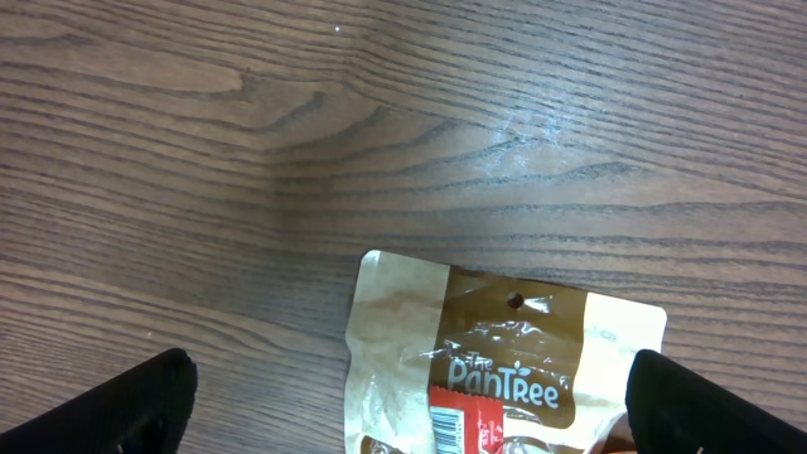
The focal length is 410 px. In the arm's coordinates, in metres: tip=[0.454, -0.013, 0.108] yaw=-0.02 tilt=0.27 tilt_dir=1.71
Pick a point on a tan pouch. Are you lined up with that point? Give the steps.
Tan pouch: pixel (525, 342)
Where the gripper would land: (413, 255)
Offset right in the image ~ 0.055 m
Offset up in the image ~ -0.038 m
Image right, in the arm's axes = (cos(yaw), sin(yaw)) = (cos(-0.02), sin(-0.02)) = (1.000, -0.020)
Image up, in the arm's axes = (-sin(yaw), cos(yaw)) = (0.020, 1.000)
Move = offset right * image right + offset up * image up = 0.055 * (1.000, -0.020) + (-0.038) * (0.020, 1.000) = (0.054, -0.039) m
Target = tip + move = (0.454, -0.013) + (0.054, -0.039) = (0.508, -0.052) m
Length of the move = sqrt(0.054**2 + (-0.039)**2) = 0.067 m
Lined up (within 0.02 m)? 0.067 >= 0.02, so no
